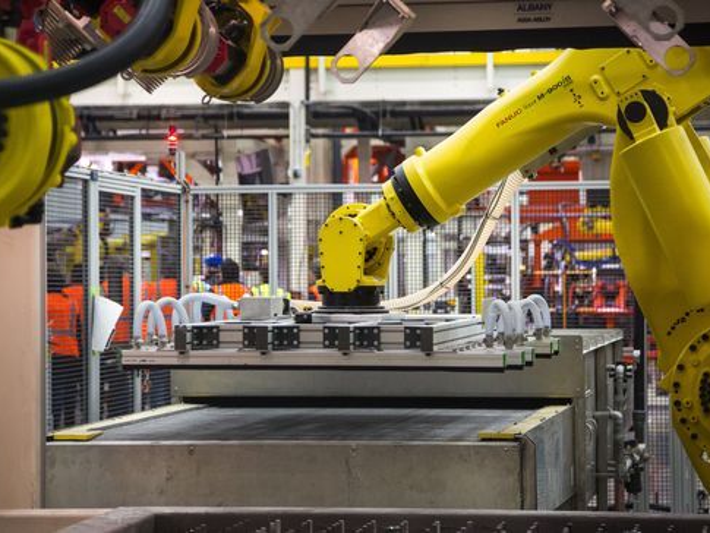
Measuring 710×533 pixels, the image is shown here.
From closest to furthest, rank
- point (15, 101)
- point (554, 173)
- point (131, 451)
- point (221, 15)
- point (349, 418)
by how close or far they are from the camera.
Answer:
1. point (15, 101)
2. point (221, 15)
3. point (131, 451)
4. point (349, 418)
5. point (554, 173)

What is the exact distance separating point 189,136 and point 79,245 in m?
7.84

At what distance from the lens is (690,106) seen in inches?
181

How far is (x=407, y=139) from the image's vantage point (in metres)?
13.0

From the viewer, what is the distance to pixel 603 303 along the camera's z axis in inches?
332

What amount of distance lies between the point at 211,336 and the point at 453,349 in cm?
89

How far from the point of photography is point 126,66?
1836 mm

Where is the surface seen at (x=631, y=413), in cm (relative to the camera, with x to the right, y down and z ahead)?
(149, 79, 701)

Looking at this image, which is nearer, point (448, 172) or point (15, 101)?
point (15, 101)

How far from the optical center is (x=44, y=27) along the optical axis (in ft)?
9.93

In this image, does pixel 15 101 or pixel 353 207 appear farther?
pixel 353 207

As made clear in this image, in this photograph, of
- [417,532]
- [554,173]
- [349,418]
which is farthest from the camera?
[554,173]

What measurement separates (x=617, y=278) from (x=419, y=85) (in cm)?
414

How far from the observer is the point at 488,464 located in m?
4.21

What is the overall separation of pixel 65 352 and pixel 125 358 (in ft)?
3.29

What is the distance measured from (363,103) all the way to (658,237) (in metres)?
8.68

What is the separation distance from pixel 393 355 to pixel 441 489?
57cm

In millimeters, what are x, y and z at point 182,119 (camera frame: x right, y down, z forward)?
(-1870, -1592, 14032)

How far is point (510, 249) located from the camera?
309 inches

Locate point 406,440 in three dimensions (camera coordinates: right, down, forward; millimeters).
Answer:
(175, 591, 4424)

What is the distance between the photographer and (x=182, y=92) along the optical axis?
1203cm

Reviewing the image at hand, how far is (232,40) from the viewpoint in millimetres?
3642

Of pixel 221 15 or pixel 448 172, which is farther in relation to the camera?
pixel 448 172
